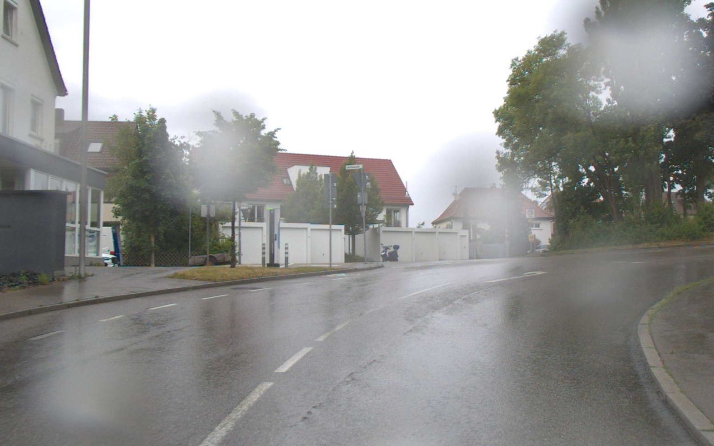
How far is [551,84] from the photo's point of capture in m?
40.8

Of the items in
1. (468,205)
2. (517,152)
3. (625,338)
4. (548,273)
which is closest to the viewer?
(625,338)

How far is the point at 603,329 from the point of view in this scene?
9801 millimetres

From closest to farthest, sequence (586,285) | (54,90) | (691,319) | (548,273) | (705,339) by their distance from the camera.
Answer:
(705,339)
(691,319)
(586,285)
(548,273)
(54,90)

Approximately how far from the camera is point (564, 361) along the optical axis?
7582mm

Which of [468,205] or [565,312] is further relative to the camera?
[468,205]

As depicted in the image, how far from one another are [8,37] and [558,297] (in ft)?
64.9

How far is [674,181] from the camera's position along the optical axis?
48018mm

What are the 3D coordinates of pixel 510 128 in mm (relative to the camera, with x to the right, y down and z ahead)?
(9966, -5844, 47032)

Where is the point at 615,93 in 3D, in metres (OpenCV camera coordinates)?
(14.75, -7.04, 41.00)

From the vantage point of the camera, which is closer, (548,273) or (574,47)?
(548,273)

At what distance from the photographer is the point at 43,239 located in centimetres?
1805

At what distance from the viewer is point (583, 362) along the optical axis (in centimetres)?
779

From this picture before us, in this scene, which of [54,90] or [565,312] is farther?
[54,90]

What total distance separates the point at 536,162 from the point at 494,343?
136 feet

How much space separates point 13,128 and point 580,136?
93.2 ft

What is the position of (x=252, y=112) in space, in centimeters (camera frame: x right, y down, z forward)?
(-319, -323, 2251)

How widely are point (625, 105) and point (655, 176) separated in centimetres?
443

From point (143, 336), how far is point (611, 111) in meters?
37.0

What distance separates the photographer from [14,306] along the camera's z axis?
40.6ft

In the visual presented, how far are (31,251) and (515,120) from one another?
109ft

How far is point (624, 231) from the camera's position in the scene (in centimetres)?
4001

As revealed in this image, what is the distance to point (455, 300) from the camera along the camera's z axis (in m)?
13.6
